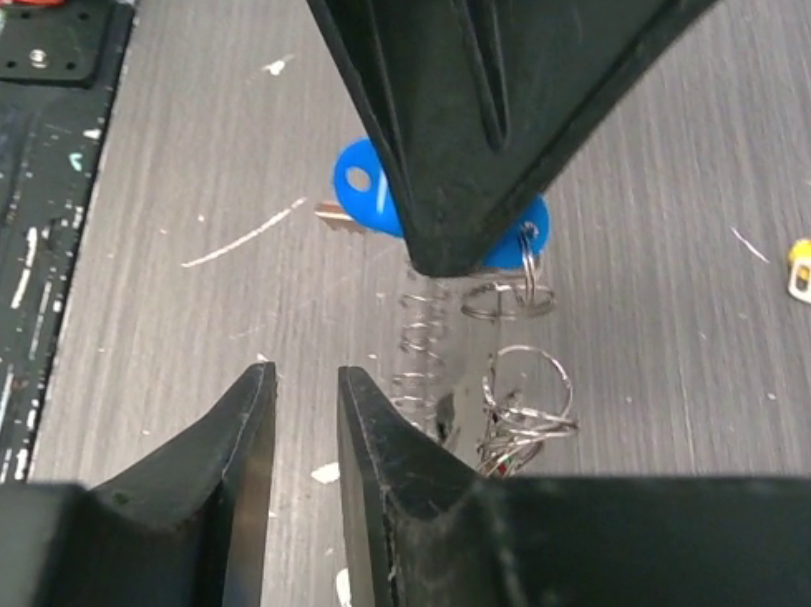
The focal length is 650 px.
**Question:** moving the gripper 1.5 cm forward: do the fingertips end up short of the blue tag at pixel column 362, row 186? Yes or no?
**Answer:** Yes.

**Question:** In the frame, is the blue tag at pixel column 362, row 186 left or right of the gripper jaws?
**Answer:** right

